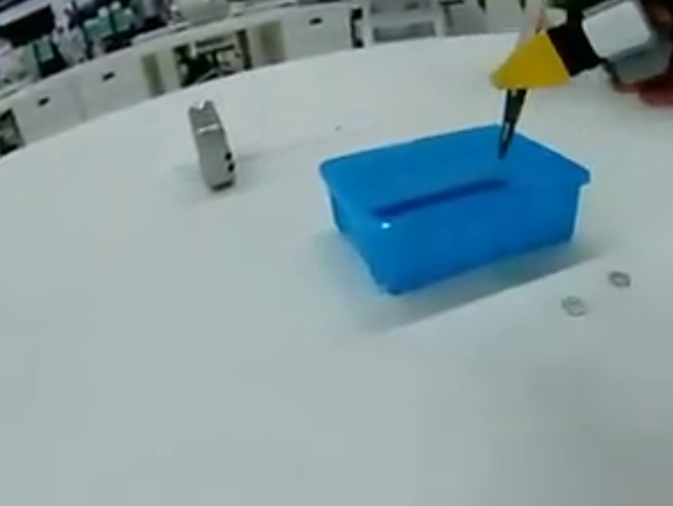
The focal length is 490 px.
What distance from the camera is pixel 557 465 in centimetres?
18.6

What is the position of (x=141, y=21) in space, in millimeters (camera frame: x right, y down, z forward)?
(-2171, -2641, 4705)

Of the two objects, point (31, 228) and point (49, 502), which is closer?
point (49, 502)

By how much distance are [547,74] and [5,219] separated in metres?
0.653

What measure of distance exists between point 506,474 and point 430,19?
291.5 cm

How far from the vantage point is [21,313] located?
351 millimetres

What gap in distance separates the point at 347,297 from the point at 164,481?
0.525 feet

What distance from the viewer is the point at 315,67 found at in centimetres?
94.4

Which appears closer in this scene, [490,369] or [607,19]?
[607,19]

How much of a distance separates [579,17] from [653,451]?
20.7cm

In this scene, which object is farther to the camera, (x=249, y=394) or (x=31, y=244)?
(x=31, y=244)

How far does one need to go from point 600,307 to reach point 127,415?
0.289m

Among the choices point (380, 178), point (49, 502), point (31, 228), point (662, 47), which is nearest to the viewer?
point (662, 47)

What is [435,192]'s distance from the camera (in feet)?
1.309

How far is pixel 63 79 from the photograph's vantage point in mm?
2203

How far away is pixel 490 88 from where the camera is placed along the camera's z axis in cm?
68.4

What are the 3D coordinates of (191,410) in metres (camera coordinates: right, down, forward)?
(-0.079, 0.084, 0.245)

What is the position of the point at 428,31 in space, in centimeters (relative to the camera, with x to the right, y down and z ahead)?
(54.7, -134.3, 267.0)

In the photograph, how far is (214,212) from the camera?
441mm

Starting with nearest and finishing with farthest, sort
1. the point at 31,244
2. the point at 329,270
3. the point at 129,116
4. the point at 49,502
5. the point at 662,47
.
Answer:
the point at 662,47 → the point at 49,502 → the point at 329,270 → the point at 31,244 → the point at 129,116

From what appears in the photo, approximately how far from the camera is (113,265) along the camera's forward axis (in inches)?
15.35

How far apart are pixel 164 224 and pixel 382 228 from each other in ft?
0.828

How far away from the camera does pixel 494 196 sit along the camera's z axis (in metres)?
0.287
